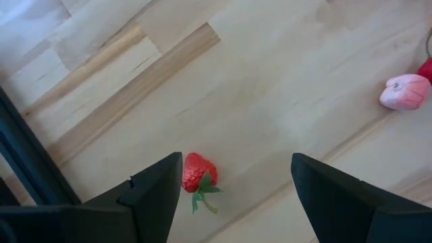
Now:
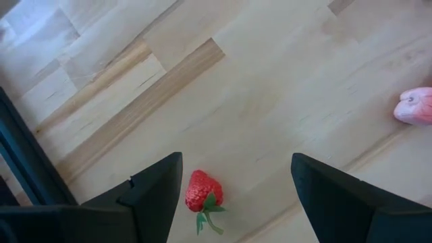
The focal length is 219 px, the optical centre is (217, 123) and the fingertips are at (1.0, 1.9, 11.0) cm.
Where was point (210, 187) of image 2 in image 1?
[205, 168]
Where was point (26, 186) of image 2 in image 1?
[19, 172]
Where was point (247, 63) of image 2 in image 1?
[242, 49]
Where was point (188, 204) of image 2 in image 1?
[184, 184]
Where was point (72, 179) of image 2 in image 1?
[64, 163]
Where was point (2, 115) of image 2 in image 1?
out of view
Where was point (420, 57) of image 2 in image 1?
[406, 46]
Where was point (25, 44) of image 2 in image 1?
[11, 23]
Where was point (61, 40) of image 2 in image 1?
[50, 19]
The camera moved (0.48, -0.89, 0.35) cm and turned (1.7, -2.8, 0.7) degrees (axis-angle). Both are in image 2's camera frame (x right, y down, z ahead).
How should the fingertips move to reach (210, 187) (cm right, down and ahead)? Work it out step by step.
Same point in image 1: (205, 168)
Lens distortion: small
Without the rotation = (205, 168) rotated by (-1.7, 2.8, -0.7) degrees = (216, 175)
Shift in y = 175 - 187 = -12 px
Pixels from centre = 175 - 123 = 52 px
Depth = (focal length * move down - pixels from centre * move ahead) / shift = (219 * (-0.89) - 52 * 0.35) / (-12) = (-194.91 - 18.2) / (-12) = -213.11 / (-12) = 17.8 cm
Right of the camera = (x - centre x) * depth / focal length = (210 - 217) * 17.8 / 219 = -0.6 cm
Down from the camera = (y - centre y) * depth / focal length = (187 - 123) * 17.8 / 219 = 5.2 cm
From the fingertips = (right, down, depth) - fingertips = (-0.6, 5.2, 17.8) - (1.0, 1.9, 11.0) = (-1.6, 3.3, 6.8) cm
If I closed now, would that point be between the fingertips? no
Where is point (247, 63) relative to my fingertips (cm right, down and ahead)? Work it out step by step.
Same point in image 1: (242, 49)
Lens distortion: small
Without the rotation = (242, 49) rotated by (-1.7, 2.8, -0.7) degrees = (252, 55)
Shift in y = 55 - 63 = -8 px, too small to triangulate
Depth by eye: about 19.9 cm
Right of the camera = (x - centre x) * depth / focal length = (247 - 217) * 19.9 / 219 = 2.7 cm
Down from the camera = (y - centre y) * depth / focal length = (63 - 123) * 19.9 / 219 = -5.5 cm
From the fingertips = (right, down, depth) - fingertips = (2.7, -5.5, 19.9) - (1.0, 1.9, 11.0) = (1.7, -7.4, 8.9) cm
If I closed now, would that point be between the fingertips? no
